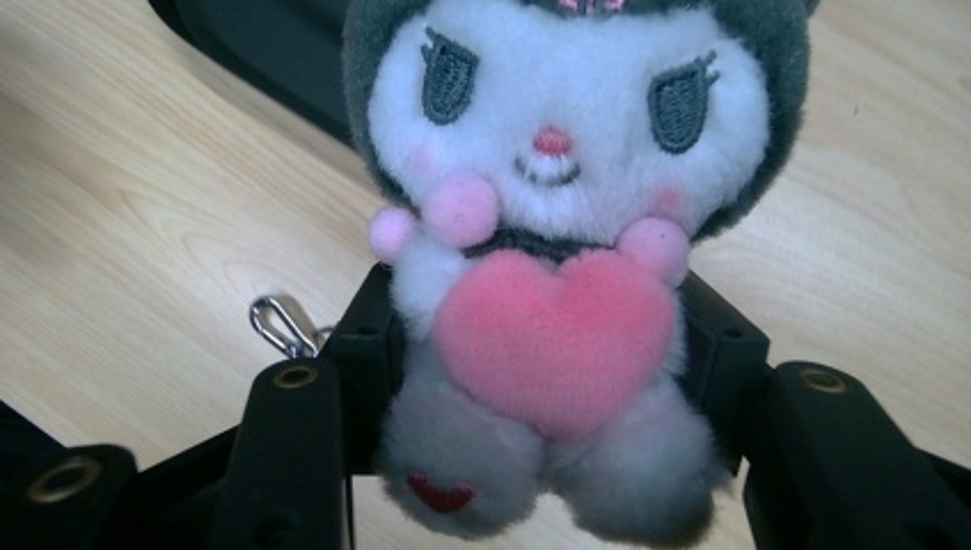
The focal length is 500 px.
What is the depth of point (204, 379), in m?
0.277
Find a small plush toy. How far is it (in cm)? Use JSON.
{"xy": [575, 124], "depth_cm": 6.4}
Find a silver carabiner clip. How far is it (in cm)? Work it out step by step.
Pixel: (301, 344)
Edges: (272, 345), (301, 309)
Size in the image = sqrt((301 - 272)**2 + (345 - 309)**2) = 46 px
True size ~ 2.5 cm
Depth = focal length * true size / size in the image = 500 * 2.5 / 46 = 27.2 cm
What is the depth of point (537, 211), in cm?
7.0
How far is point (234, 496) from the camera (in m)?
0.050
